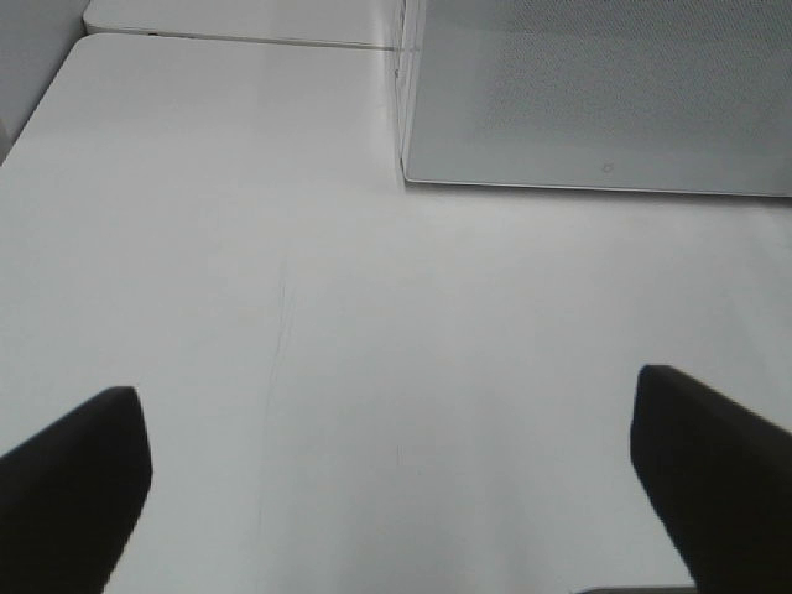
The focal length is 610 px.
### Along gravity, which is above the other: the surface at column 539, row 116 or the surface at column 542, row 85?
the surface at column 542, row 85

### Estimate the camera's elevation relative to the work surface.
14.3 inches

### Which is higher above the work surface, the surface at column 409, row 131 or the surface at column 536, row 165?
the surface at column 409, row 131

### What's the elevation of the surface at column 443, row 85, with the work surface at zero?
4.5 inches

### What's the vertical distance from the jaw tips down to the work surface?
9.9 inches

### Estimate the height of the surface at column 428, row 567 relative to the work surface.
0.0 inches

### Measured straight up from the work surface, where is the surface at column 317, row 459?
0.0 inches

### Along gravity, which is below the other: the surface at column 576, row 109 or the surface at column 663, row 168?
the surface at column 663, row 168

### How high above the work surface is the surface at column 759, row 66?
5.5 inches

